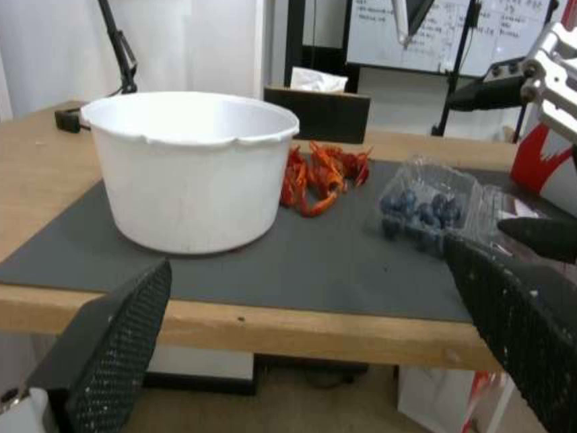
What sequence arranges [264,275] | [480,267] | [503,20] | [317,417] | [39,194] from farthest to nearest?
[503,20]
[317,417]
[39,194]
[264,275]
[480,267]

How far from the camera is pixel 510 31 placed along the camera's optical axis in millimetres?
2415

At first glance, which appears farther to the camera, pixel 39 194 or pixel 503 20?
pixel 503 20

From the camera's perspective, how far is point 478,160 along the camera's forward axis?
717mm

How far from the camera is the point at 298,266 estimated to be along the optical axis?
0.325m

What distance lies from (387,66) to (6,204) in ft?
8.194

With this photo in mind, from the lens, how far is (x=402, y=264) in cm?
34.6

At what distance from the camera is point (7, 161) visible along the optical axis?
0.478m

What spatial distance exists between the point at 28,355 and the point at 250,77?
0.817 meters

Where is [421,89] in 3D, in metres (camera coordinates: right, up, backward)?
(1.087, 0.779, -2.737)

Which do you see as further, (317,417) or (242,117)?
(317,417)

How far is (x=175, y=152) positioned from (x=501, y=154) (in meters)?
0.784

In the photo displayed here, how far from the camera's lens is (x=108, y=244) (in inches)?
12.72

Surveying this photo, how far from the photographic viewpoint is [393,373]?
52.55 inches

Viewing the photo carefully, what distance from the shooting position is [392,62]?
247.0 cm

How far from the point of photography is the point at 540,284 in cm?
8.5

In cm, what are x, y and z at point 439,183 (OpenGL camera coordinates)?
(23.4, 3.8, -51.8)

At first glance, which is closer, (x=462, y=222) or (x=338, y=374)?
(x=462, y=222)

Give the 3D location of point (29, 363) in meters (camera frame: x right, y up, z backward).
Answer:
(-0.716, -0.303, -0.854)

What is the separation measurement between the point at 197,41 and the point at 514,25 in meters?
2.545

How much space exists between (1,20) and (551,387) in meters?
1.101

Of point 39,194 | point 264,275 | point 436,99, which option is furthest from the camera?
point 436,99

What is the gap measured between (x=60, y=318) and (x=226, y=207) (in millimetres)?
153
